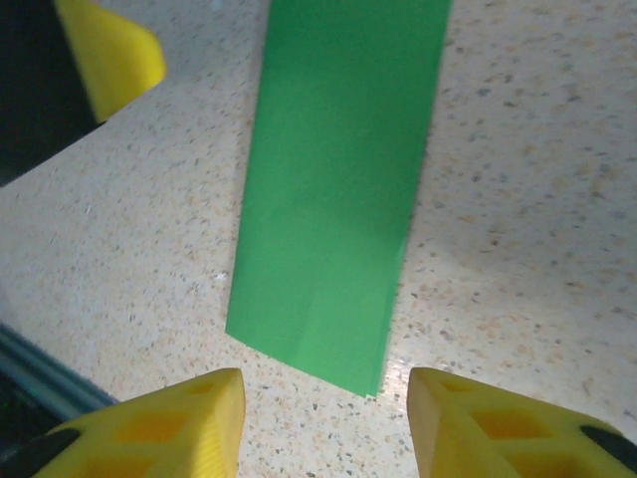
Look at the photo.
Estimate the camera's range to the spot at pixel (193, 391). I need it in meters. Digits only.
0.078

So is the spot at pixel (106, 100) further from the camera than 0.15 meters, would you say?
no

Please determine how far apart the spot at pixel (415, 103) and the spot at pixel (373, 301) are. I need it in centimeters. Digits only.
9.2

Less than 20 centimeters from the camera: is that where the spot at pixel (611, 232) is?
yes

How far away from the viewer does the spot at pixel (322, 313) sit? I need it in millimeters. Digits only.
199

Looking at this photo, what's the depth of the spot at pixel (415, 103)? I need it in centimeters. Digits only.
17.1

